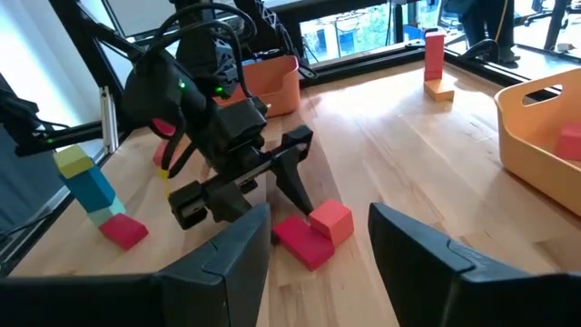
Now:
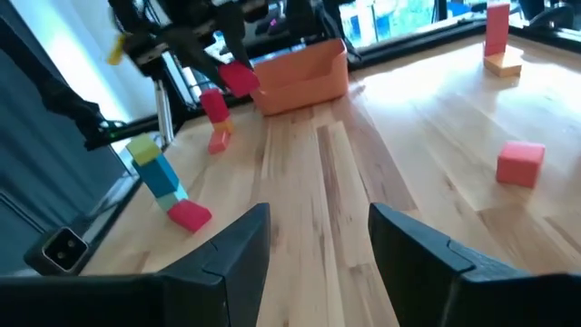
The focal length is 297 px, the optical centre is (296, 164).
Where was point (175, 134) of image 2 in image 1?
[121, 143]
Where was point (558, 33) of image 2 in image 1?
[484, 65]
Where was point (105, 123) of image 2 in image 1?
[42, 127]
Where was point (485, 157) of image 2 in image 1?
[415, 178]
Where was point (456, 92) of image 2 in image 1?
[398, 113]
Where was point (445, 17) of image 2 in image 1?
[401, 40]
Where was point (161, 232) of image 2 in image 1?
[91, 250]
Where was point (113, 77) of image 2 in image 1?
[60, 74]
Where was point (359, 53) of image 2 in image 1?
[314, 69]
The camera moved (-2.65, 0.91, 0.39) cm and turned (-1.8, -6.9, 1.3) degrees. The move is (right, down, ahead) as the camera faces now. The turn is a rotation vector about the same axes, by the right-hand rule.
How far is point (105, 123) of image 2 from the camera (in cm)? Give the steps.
Same point in image 1: (42, 127)
Lens distortion: small
Without the rotation = (42, 127) rotated by (1.8, 6.9, -1.3) degrees = (97, 126)
Disparity in x = 97 − 105 = -8 px, too small to triangulate
Depth by eye ≈ 76.4 cm
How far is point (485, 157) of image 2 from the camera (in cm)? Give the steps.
Same point in image 1: (415, 178)
Lens distortion: small
Without the rotation = (415, 178) rotated by (1.8, 6.9, -1.3) degrees = (459, 166)
Disparity in x = 459 − 485 = -26 px
Pixels from centre = 459 − 296 = 163 px
Depth = (focal length × move right − pixels from centre × move ahead) / disparity = (297 × (-2.65) − 163 × 0.39) / (-26) = (-787.05 − 63.57) / (-26) = -850.62 / (-26) = 32.7 cm
